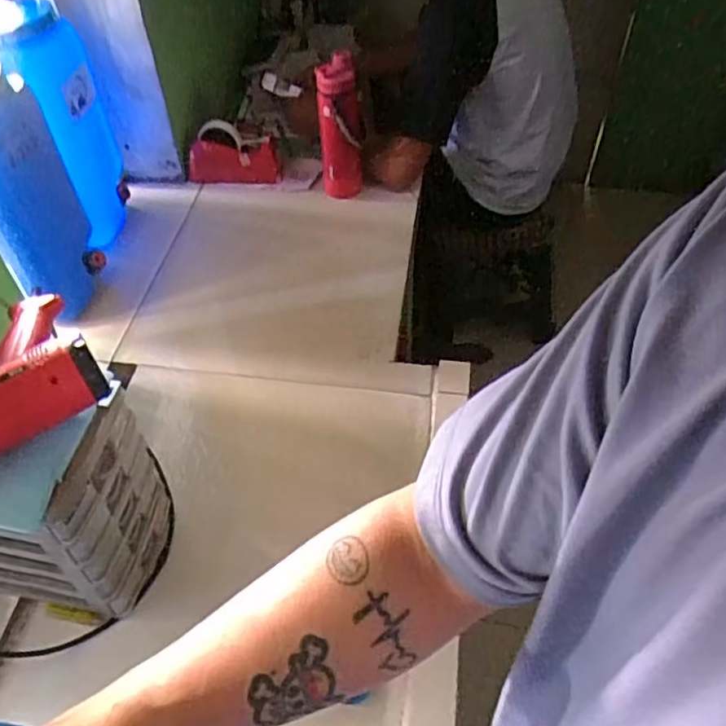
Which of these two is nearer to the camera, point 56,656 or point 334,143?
point 56,656

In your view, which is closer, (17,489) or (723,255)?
(723,255)

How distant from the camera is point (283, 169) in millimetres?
1314

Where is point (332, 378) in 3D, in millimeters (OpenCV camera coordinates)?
(-47, 23, 1000)

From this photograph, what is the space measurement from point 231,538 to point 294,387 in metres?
0.245

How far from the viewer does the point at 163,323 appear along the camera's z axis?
1.082 meters

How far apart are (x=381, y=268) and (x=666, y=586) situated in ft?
3.084

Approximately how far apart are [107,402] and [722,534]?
0.550 metres

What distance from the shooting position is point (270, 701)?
35.1 cm

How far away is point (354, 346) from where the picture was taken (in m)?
1.034

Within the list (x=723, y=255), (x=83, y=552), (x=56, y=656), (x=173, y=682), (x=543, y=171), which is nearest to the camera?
(x=723, y=255)

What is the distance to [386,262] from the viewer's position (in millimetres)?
1167

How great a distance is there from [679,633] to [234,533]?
0.685m

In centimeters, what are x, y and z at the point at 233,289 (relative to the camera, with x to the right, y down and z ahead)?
(-22.8, -13.0, 112.1)

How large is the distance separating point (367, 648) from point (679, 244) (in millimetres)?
256

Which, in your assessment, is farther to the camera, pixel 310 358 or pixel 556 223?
pixel 556 223

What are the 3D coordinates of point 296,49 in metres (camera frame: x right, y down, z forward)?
(-0.179, -0.840, 1.680)

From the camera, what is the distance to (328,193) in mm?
1287

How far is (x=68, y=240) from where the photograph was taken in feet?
3.362

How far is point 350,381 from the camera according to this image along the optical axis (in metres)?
0.996

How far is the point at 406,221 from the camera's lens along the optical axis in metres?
1.243

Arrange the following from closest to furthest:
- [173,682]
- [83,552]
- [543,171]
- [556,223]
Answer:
[173,682], [83,552], [543,171], [556,223]

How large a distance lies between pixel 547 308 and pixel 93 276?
132.1cm
